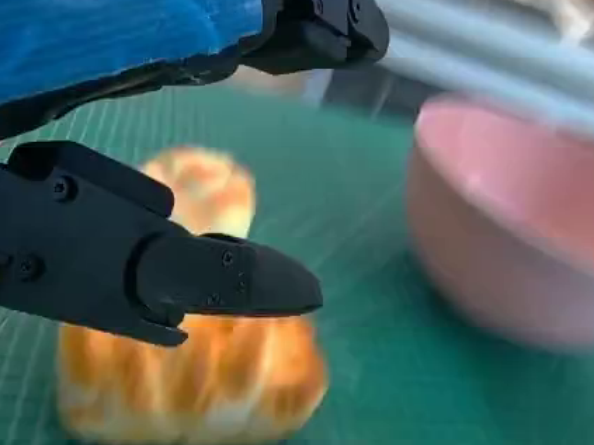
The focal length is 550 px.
Input: What is the depth value of the loaf seen at (197, 382)?
Output: 21.0 centimeters.
Input: What's the straight distance from the loaf seen at (197, 382) over to the spot at (13, 288)?
Output: 14.3 centimeters.
Input: Determine whether the spot at (13, 288) or the bun seen at (204, 186) is closer to the camera.
Output: The spot at (13, 288).
Input: The spot at (357, 135) is how far from the spot at (337, 155)?
Output: 5.5 centimeters.
Input: Which one is closer up, the spot at (440, 341) or the spot at (106, 136)?
Output: The spot at (440, 341).
Input: i need the depth for the spot at (337, 155)
Output: 48.1 centimeters.
Input: Would the spot at (357, 135) be farther from the viewpoint than the spot at (577, 393)? Write 1 for yes and 0 for no.
Output: 1
Input: What's the z-distance of the spot at (546, 98) from the camera?
Output: 105.7 centimeters.
